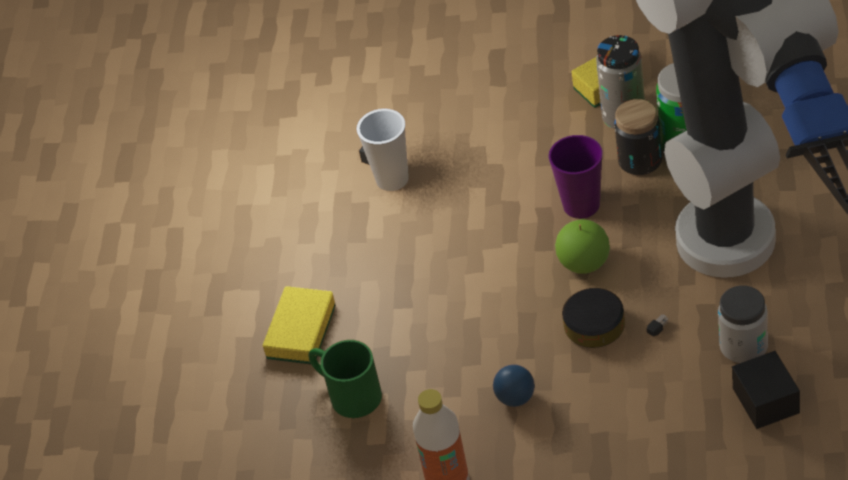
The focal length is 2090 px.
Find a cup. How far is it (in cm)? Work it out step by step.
Position in the image: (577, 174)
Edges: (576, 135), (576, 218)
Size in pixels = 218 − 135 = 83 px
Actual size ≈ 12.1 cm
Distance from the camera = focal length × actual size / size in pixels = 2090 × 12.1 / 83 = 304.7 cm
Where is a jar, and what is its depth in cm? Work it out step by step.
Position in the image: (743, 324)
Edges: (741, 285), (744, 361)
Size in pixels = √((744 − 741)² + (361 − 285)²) = 76 px
Actual size ≈ 10.5 cm
Distance from the camera = focal length × actual size / size in pixels = 2090 × 10.5 / 76 = 288.8 cm
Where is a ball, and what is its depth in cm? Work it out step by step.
Position in the image: (513, 385)
Edges: (493, 385), (534, 385)
Size in pixels = 534 − 493 = 41 px
Actual size ≈ 5.5 cm
Distance from the camera = focal length × actual size / size in pixels = 2090 × 5.5 / 41 = 280.4 cm
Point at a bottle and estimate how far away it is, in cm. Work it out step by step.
Position in the image: (439, 439)
Edges: (416, 441), (459, 432)
Size in pixels = √((459 − 416)² + (441 − 432)²) = 44 px
Actual size ≈ 5.6 cm
Distance from the camera = focal length × actual size / size in pixels = 2090 × 5.6 / 44 = 266.0 cm
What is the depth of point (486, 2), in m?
3.366
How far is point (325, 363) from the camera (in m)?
2.824
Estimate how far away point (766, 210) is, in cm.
294.4
